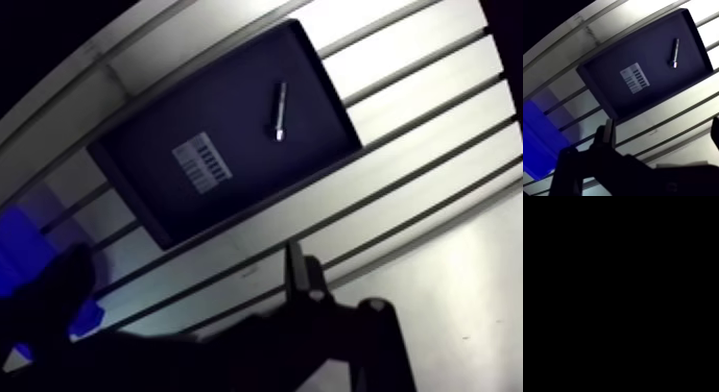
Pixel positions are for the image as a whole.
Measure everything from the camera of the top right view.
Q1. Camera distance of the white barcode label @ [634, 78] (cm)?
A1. 36.1 cm.

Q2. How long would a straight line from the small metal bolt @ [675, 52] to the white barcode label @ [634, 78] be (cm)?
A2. 8.7 cm.

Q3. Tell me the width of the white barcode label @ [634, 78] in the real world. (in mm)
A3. 36 mm.

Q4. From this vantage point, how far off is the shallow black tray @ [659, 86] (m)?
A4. 0.369 m.

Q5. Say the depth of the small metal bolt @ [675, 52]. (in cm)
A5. 33.3 cm.

